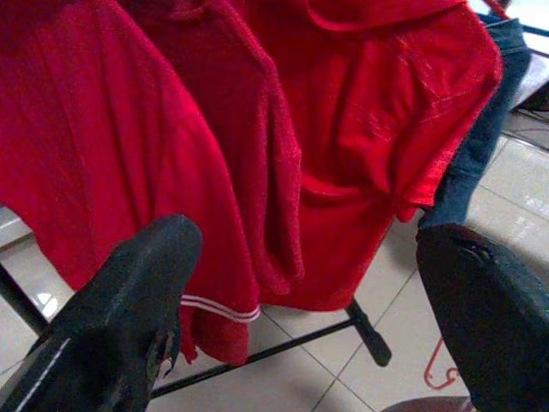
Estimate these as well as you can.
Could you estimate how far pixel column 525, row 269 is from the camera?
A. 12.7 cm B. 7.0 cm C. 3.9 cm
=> B.
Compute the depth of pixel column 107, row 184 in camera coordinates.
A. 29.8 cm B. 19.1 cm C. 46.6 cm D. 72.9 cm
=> A.
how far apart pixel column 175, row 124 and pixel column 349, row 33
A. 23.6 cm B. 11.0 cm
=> A.
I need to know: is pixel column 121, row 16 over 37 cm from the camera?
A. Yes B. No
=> B.
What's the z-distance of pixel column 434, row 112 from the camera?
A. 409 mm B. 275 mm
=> A.
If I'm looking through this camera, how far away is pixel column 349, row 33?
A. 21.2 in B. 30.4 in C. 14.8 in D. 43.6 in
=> C.
